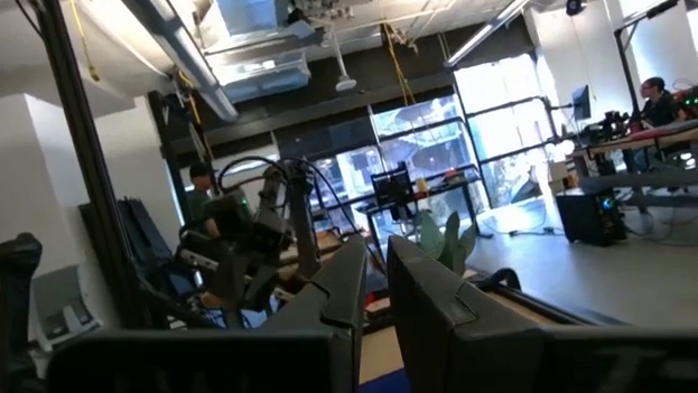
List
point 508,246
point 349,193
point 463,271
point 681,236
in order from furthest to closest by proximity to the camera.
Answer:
point 349,193 > point 508,246 > point 681,236 > point 463,271

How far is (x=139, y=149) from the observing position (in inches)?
145.14

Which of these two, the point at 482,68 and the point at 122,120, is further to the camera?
the point at 482,68

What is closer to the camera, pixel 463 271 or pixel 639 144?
pixel 463 271

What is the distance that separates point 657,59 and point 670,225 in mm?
1678

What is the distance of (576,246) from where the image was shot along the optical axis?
310.4 cm

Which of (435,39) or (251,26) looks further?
(435,39)

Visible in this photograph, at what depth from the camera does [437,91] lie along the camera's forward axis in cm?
486.2

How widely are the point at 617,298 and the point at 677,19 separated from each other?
118.74 inches

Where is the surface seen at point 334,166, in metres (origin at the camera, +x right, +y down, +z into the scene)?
(-0.188, -0.394, 4.745)

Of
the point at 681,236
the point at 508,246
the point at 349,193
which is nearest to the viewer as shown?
the point at 681,236

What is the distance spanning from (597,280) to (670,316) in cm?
58.2

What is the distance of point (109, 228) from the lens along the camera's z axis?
2.282 ft

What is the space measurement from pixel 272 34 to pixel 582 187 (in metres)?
3.223

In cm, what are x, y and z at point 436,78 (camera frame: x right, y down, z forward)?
(117.0, -157.4, 485.3)

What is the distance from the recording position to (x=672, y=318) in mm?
1809

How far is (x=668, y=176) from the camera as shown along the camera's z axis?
2869 millimetres

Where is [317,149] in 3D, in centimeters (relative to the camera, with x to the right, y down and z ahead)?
(-40.6, -61.2, 474.1)

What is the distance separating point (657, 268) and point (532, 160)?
2.722 metres

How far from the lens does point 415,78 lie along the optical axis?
15.870ft

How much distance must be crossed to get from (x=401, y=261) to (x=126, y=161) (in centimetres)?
423.9

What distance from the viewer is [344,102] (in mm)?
4755

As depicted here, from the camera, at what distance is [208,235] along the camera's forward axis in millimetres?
462
